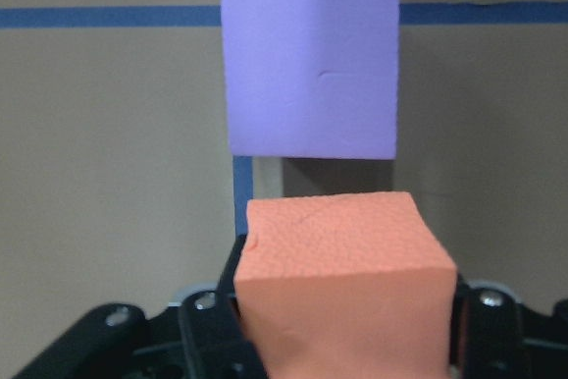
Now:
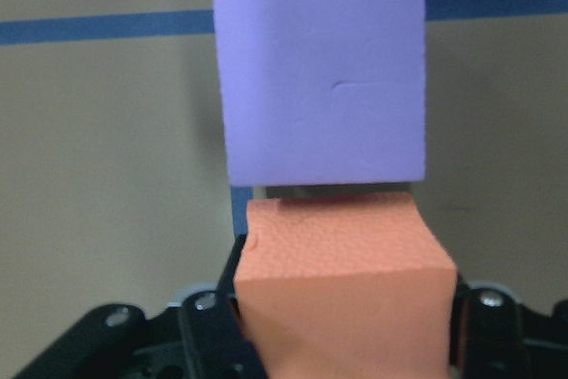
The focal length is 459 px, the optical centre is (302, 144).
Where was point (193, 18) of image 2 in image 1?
[208, 12]
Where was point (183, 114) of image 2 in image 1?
[194, 96]
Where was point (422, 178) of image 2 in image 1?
[393, 157]
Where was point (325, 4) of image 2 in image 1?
[315, 5]
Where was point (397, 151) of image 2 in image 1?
[371, 133]
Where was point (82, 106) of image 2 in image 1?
[106, 85]
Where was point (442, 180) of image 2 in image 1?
[421, 167]
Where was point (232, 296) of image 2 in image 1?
on the gripper
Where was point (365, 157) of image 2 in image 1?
[344, 137]
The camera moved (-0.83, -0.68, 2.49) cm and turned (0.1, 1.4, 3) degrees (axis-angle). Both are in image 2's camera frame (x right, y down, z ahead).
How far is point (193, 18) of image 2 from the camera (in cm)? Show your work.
Same point in image 1: (208, 12)
Lens distortion: small
With the camera's turn undone = (208, 12) rotated by (-0.1, -1.4, -3) degrees = (189, 18)
Disparity in x = 189 - 193 = -4 px, too small to triangulate
Estimated depth ~ 19.7 cm
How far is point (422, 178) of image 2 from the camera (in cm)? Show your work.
Same point in image 1: (393, 157)
Lens distortion: small
With the camera's turn undone = (393, 157) rotated by (-0.1, -1.4, -3) degrees = (382, 153)
Disparity in x = 382 - 422 = -40 px
Pixels from centre = 382 - 302 = 80 px
Depth = (focal length * move right - pixels from centre * move ahead) / disparity = (459 * (-0.83) - 80 * 2.49) / (-40) = (-380.97 - 199.2) / (-40) = -580.17 / (-40) = 14.5 cm
